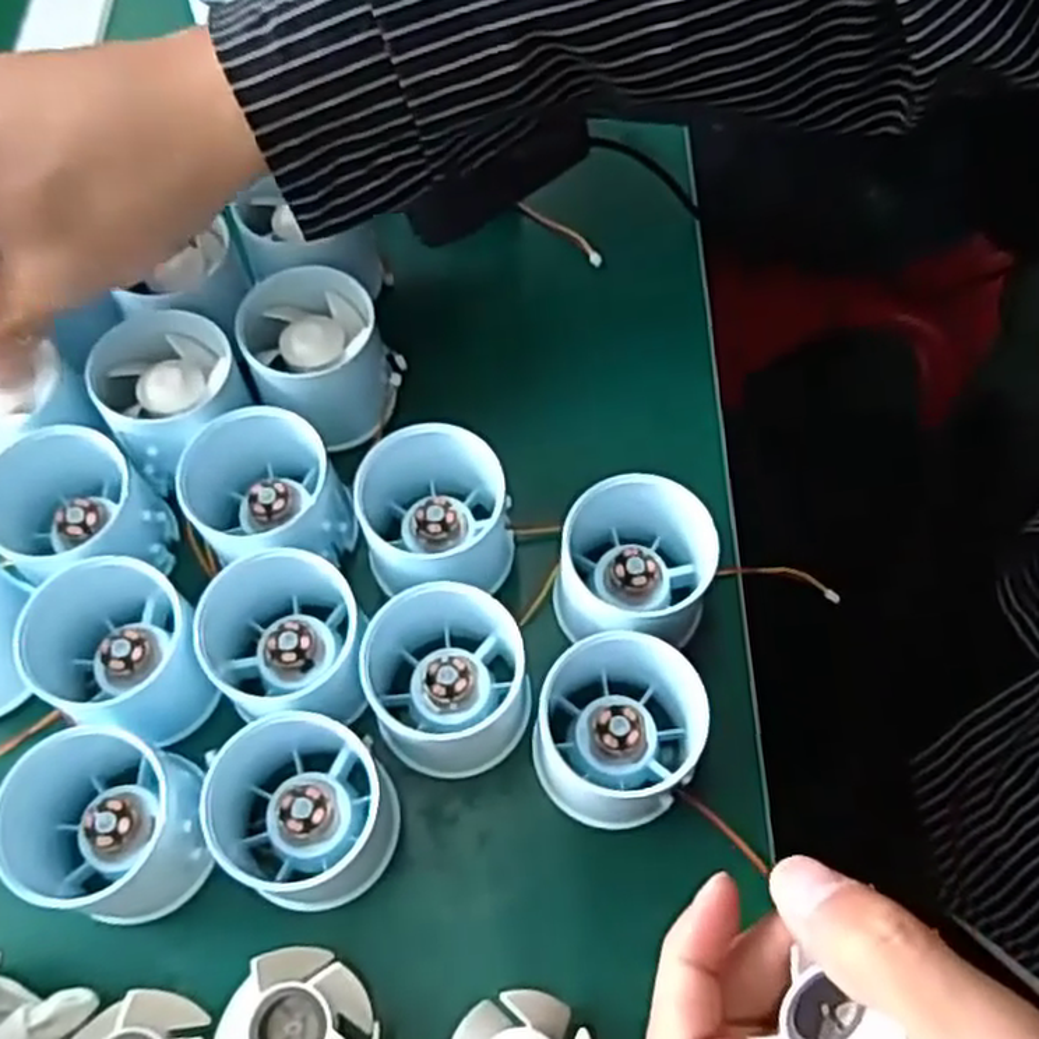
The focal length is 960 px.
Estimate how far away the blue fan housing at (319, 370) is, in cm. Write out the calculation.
Edges: (271, 275), (364, 444)
Actual span ≈ 7.5 cm
Span in the image = √((364 - 271)² + (444 - 275)²) = 193 px
Depth = focal length · actual span / span in the image = 960 · 7.5 / 193 = 37.3 cm
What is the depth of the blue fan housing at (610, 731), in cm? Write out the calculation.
Edges: (620, 631), (620, 830)
Actual span ≈ 6.7 cm
Span in the image = 830 - 631 = 199 px
Depth = focal length · actual span / span in the image = 960 · 6.7 / 199 = 32.3 cm
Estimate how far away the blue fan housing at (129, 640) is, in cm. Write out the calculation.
Edges: (14, 657), (197, 657)
Actual span ≈ 6.2 cm
Span in the image = 197 - 14 = 183 px
Depth = focal length · actual span / span in the image = 960 · 6.2 / 183 = 32.5 cm
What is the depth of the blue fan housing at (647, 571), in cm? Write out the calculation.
Edges: (638, 472), (639, 632)
Actual span ≈ 5.6 cm
Span in the image = √((639 - 638)² + (632 - 472)²) = 160 px
Depth = focal length · actual span / span in the image = 960 · 5.6 / 160 = 33.6 cm
